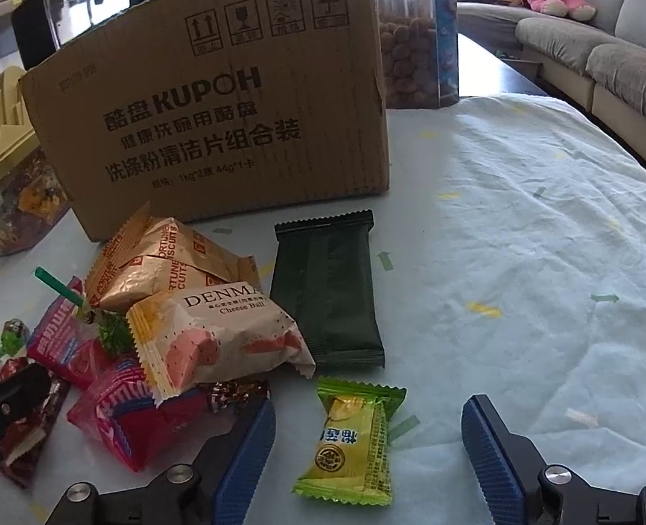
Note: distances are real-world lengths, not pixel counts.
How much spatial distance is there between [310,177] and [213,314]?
12.4cm

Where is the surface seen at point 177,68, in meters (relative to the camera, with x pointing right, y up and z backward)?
(-0.081, 0.105, -0.171)

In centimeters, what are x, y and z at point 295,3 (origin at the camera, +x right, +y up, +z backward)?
(-1.7, 12.6, -14.9)

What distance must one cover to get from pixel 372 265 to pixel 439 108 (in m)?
0.24

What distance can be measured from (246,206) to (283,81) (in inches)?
3.41

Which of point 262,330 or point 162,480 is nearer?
point 162,480

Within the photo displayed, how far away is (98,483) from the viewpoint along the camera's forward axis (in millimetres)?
117

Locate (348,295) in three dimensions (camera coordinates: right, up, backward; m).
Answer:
(0.011, -0.014, -0.159)

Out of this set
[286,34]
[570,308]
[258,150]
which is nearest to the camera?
[570,308]

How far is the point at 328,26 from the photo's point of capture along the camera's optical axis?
0.16 meters

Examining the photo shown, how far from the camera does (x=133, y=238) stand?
0.512 ft

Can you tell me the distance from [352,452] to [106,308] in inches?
4.19

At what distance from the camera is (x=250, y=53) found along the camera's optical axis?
0.549ft

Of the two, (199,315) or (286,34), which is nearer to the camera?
(199,315)

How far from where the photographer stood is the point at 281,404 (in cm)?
13.5

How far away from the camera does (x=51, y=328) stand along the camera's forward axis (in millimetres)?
161

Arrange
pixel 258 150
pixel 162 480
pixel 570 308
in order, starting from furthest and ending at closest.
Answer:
pixel 258 150, pixel 570 308, pixel 162 480

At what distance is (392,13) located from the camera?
0.947 feet

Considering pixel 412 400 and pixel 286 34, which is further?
pixel 286 34

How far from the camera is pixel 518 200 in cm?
20.5

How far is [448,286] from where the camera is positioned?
0.16 m

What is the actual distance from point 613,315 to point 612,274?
0.098ft

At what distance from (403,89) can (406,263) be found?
0.757 ft
